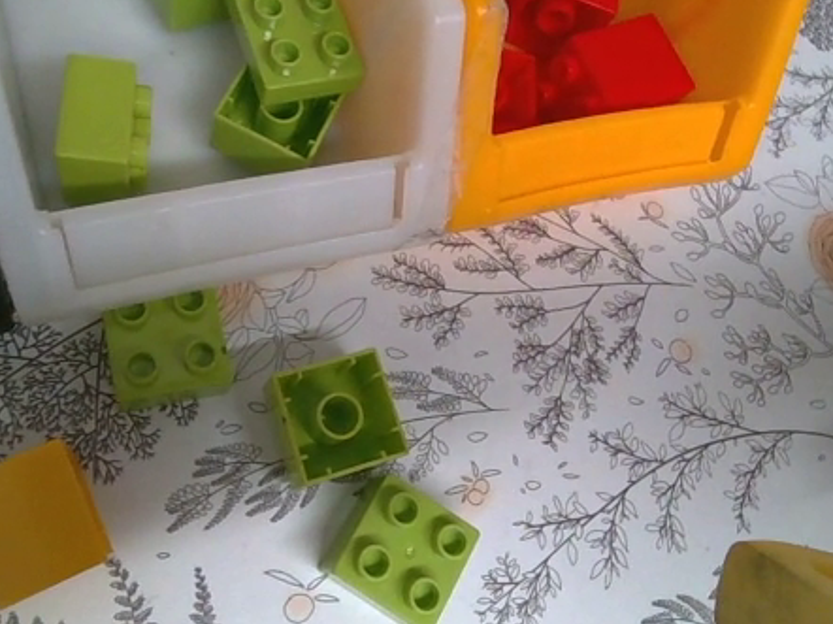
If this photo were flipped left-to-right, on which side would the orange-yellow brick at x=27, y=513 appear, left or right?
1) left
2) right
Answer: 2
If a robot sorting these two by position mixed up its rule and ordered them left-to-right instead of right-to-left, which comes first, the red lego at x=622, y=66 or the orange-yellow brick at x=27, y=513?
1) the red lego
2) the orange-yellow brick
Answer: 2
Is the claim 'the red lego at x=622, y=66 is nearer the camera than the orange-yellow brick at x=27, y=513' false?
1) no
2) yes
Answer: 2
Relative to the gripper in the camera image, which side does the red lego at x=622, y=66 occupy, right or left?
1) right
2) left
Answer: 1
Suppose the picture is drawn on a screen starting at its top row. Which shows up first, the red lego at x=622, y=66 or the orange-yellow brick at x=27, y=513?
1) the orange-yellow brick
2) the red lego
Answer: 2
